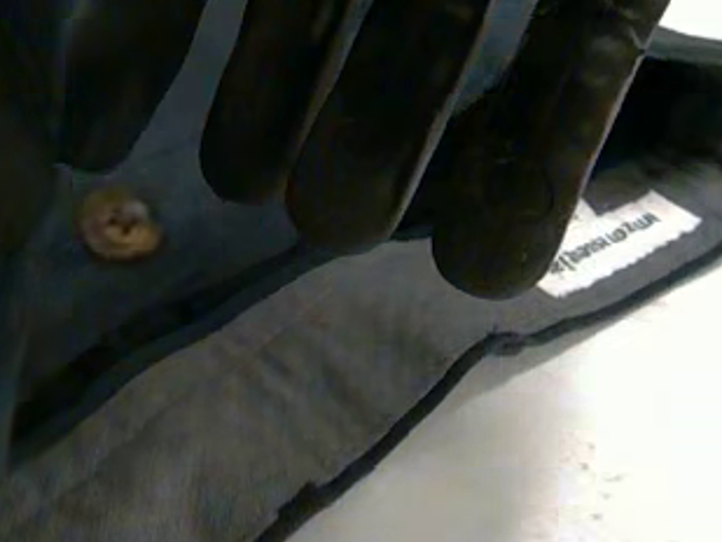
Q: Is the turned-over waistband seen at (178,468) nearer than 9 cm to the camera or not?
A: no
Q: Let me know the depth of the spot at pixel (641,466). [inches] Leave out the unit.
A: 8.1
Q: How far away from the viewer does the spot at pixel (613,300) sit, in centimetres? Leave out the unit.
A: 24.7
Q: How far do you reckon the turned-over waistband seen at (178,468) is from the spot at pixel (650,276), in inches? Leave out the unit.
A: 5.9
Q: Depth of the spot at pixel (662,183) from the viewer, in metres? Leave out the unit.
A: 0.299
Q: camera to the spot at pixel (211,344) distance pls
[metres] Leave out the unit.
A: 0.187
